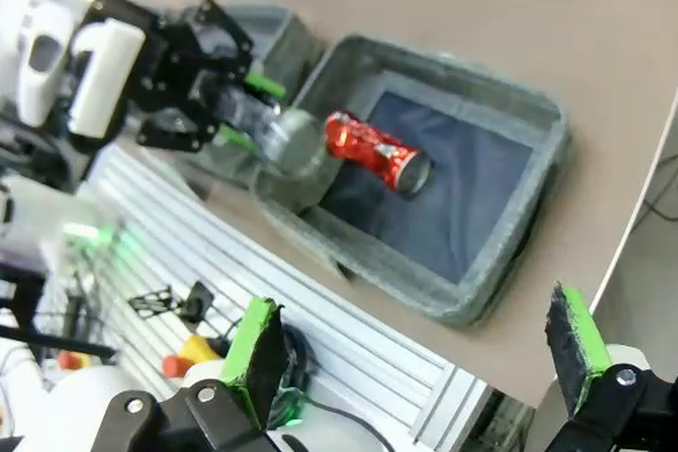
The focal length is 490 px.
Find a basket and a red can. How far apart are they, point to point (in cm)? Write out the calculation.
Basket: at (536, 175), depth ≈ 41.0 cm
Red can: at (375, 153), depth ≈ 51.1 cm
Gap across the image ≈ 14.4 cm
Depth gap = 51.1 - 41.0 = 10.1 cm
Total distance = √(gap across the image² + depth gap²) = √(14.4² + 10.1²) = 17.6 cm
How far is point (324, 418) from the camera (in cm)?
60.6
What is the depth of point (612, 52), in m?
0.497
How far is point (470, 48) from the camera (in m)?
0.570
